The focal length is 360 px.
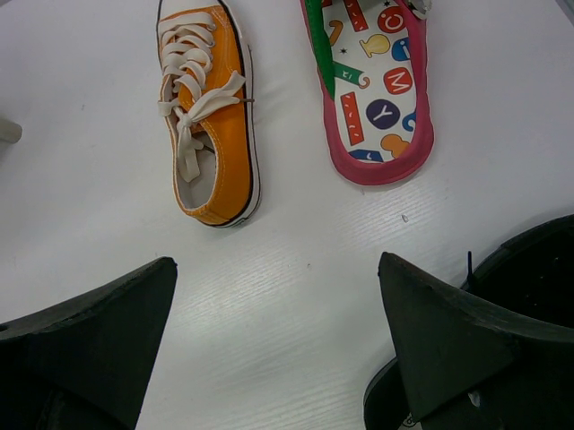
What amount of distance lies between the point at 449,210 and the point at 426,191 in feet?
0.079

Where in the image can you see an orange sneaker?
[208, 134]

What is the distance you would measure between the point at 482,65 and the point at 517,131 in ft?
0.213

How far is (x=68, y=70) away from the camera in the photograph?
40.7 centimetres

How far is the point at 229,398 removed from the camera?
31.2 cm

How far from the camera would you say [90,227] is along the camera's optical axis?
369 mm

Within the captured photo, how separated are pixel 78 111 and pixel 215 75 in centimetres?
19.3

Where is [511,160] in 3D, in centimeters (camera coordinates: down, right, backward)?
(-4.6, 18.2, -28.6)

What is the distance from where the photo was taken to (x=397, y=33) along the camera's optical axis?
0.947ft

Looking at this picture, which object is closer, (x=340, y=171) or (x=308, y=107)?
(x=340, y=171)

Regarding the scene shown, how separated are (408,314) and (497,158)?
236 mm

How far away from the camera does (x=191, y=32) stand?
312 mm

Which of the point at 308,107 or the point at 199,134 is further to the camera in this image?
the point at 308,107

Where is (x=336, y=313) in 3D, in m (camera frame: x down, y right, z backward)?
(0.081, 0.041, -0.301)

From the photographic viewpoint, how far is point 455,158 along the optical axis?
29.7 centimetres

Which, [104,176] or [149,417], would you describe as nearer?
[149,417]

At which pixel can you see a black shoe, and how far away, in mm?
[529, 287], 241 mm

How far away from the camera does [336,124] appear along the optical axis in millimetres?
286

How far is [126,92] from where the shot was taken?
383mm
